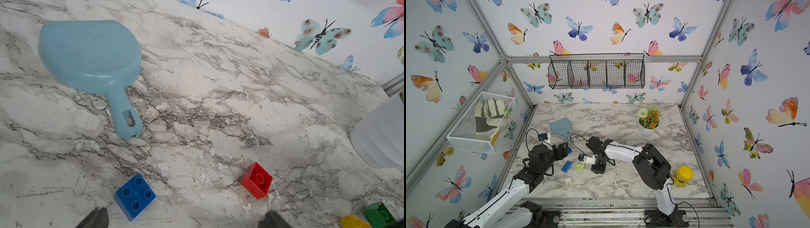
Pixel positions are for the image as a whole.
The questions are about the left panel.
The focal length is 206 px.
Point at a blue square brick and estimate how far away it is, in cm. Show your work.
Location: (135, 196)
Edge pixels: (124, 184), (144, 209)
Size in the image = sqrt((144 - 124)**2 + (209 - 184)**2) = 32 px
Physical size ~ 3.2 cm
Depth = focal length * physical size / size in the image = 206 * 3.2 / 32 = 20.6 cm
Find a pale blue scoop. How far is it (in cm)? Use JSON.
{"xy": [92, 57], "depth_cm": 28.3}
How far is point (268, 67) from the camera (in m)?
0.487
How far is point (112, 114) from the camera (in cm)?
27.1
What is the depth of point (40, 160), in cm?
21.8
